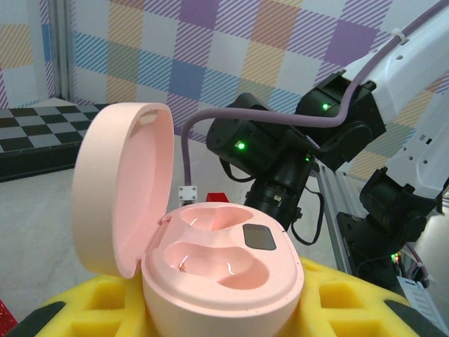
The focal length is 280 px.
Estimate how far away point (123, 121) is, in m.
0.06
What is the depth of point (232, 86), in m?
0.70
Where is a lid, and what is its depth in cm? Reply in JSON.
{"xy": [116, 240], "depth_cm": 6.1}
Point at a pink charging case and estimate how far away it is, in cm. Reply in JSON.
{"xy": [220, 266], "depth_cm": 7.2}
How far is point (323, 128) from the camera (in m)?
0.27
